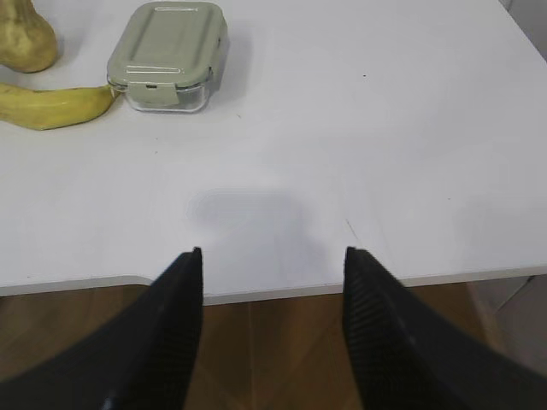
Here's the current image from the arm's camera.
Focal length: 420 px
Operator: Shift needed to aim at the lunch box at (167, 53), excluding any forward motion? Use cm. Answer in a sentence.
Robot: Correction is 9.7 centimeters left and 2.3 centimeters up.
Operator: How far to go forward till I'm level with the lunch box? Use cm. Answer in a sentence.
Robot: It's 34.1 centimeters.
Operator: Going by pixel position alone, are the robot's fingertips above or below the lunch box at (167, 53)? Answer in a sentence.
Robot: In the picture, the robot's fingertips are below the lunch box at (167, 53).
